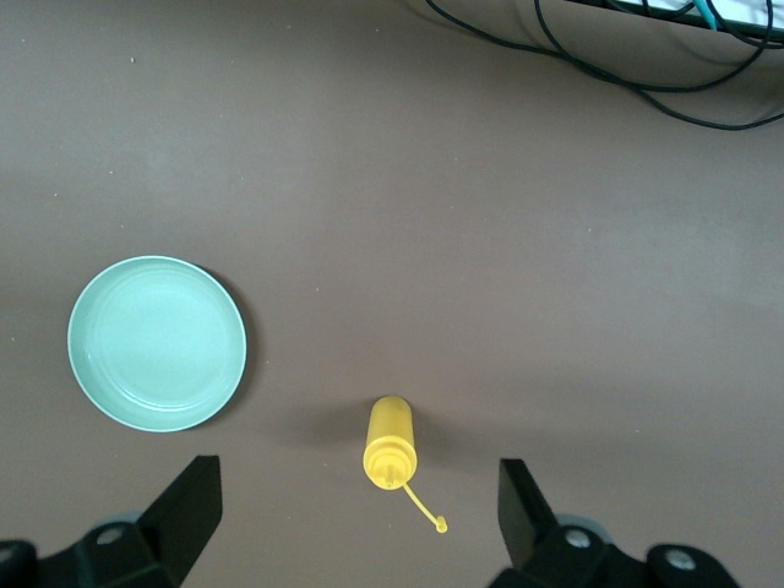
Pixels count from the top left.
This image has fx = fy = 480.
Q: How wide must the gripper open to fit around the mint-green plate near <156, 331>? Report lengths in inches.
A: 7.8 in
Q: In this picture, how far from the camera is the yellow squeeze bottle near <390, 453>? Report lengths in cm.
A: 41.2 cm
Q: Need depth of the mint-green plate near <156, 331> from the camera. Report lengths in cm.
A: 54.0 cm
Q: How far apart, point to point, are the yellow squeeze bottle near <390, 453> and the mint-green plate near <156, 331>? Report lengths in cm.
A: 31.3 cm
